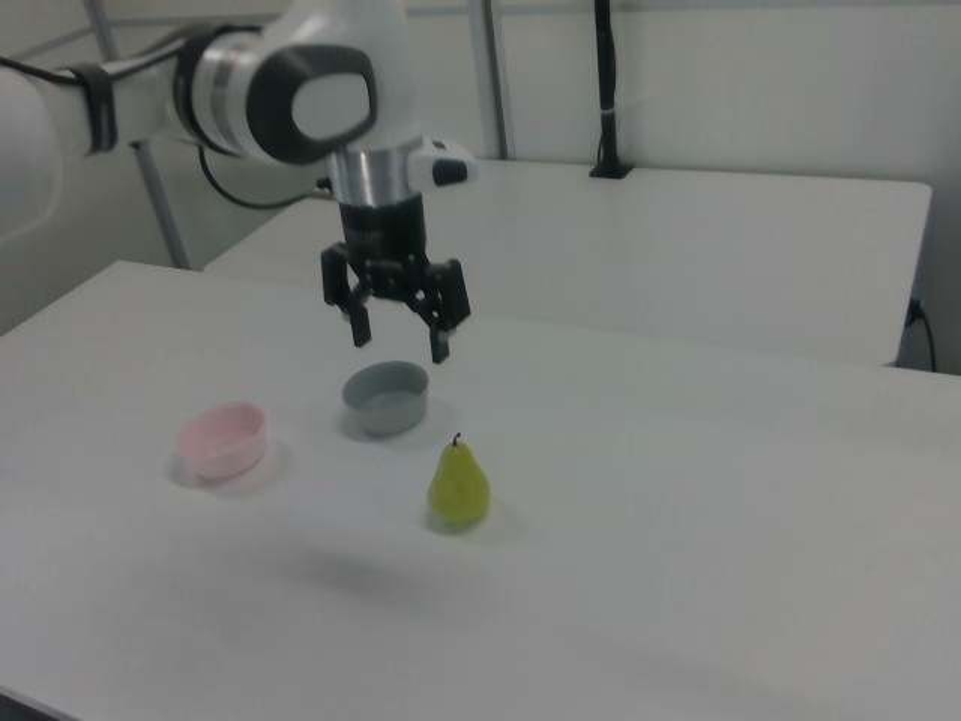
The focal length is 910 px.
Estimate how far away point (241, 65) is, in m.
0.661
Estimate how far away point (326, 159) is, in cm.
77.4
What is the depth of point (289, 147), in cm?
67.8
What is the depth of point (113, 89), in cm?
68.0
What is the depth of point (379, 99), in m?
0.731
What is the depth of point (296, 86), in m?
0.657
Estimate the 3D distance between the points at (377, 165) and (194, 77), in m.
0.156
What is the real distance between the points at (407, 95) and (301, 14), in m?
0.110
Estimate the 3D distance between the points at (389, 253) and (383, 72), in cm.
15.6
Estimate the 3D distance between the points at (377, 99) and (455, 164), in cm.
9.3
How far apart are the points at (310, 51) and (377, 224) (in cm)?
16.6
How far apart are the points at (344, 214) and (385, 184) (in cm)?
5.5
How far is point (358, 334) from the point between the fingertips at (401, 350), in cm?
4.6
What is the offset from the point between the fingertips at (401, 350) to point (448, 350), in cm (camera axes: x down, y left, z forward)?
0.0, -4.7, -3.0
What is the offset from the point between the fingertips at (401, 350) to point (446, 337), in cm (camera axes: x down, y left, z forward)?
-1.2, -4.6, -3.7
